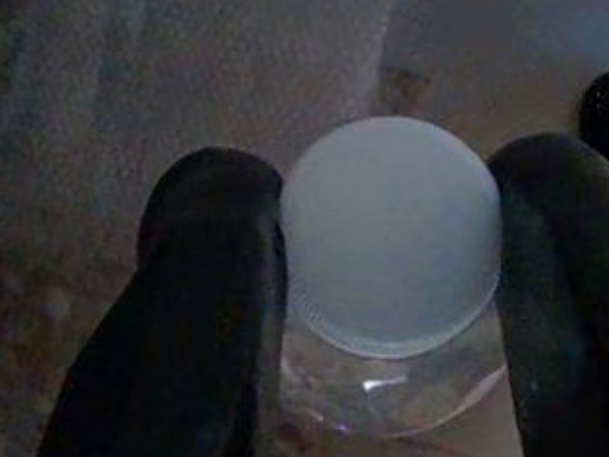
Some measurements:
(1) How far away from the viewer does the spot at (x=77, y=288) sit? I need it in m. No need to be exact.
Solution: 0.76 m
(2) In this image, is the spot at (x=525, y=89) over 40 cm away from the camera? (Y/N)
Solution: Y
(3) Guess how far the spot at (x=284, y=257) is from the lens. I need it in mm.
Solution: 96 mm
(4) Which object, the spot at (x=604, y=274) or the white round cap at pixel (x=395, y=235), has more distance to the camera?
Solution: the white round cap at pixel (x=395, y=235)
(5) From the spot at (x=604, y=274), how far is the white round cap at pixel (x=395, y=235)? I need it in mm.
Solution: 28 mm
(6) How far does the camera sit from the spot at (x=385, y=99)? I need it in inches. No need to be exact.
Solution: 25 in
